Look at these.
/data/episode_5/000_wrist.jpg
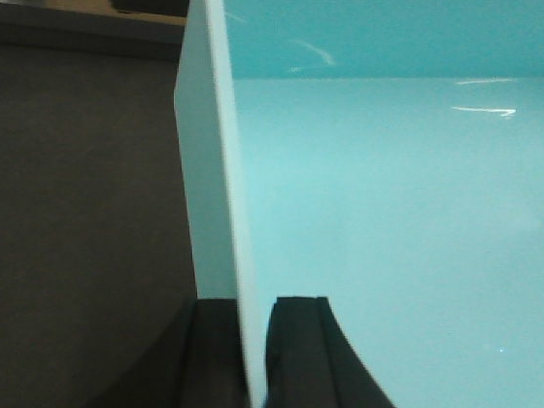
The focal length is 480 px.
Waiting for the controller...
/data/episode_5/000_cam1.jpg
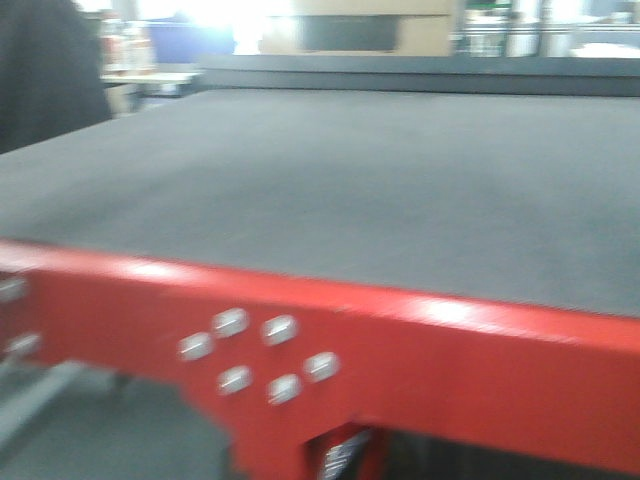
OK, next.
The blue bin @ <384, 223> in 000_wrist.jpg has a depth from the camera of 0.22m.
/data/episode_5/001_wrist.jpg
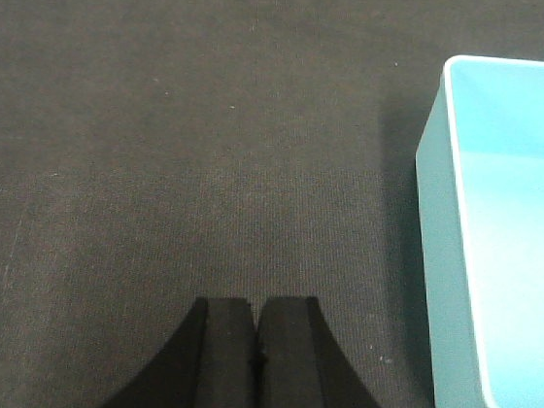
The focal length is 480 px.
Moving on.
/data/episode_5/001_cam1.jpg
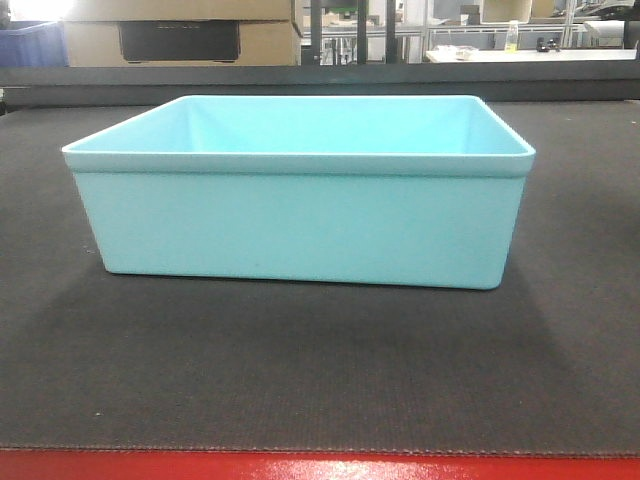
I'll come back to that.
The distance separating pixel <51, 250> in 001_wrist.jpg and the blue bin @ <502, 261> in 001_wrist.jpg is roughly 0.35m.
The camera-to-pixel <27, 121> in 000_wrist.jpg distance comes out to 0.70m.
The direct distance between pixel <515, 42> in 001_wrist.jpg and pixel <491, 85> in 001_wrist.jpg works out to 0.17m.
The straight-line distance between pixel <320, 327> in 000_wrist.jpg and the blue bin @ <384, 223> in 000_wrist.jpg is 0.14m.
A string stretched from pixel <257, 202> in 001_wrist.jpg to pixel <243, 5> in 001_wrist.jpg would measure 0.23m.
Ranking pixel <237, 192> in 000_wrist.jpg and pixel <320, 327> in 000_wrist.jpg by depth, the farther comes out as pixel <237, 192> in 000_wrist.jpg.
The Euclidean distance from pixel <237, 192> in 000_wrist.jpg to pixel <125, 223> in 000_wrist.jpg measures 0.52m.
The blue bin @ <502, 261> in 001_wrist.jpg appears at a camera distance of 0.38m.
